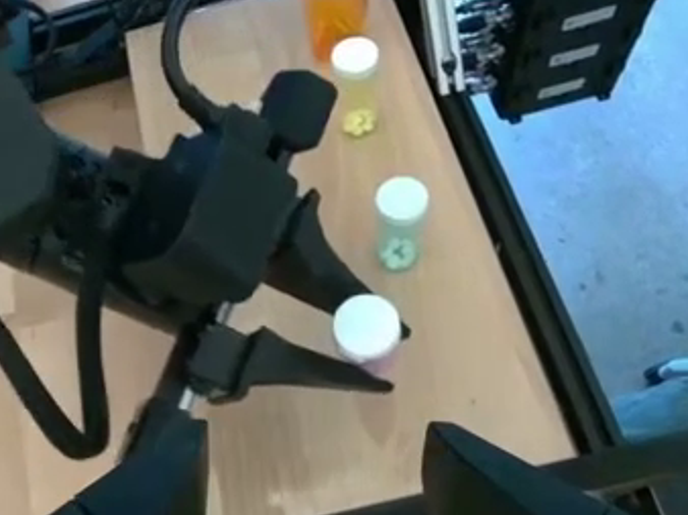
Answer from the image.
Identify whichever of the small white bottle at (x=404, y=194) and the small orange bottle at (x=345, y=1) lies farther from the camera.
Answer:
the small orange bottle
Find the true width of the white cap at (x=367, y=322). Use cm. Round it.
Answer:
That'd be about 3 cm.
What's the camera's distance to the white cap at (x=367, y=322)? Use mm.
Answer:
Approximately 267 mm.
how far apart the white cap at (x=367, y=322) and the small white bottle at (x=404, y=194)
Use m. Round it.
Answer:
That's roughly 0.10 m.
